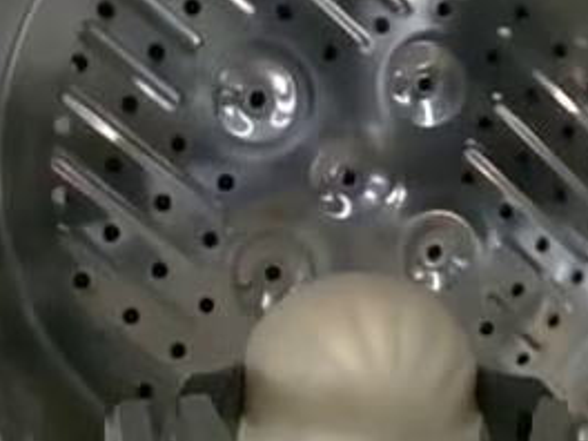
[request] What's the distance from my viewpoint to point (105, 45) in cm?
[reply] 29 cm
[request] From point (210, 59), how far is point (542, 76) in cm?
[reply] 14 cm
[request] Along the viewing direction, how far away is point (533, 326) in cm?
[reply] 34 cm
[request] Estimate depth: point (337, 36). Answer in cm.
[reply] 30 cm
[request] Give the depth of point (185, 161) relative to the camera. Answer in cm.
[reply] 31 cm
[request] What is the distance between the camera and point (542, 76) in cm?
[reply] 32 cm
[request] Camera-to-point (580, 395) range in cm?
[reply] 32 cm
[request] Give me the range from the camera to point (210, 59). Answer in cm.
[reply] 30 cm
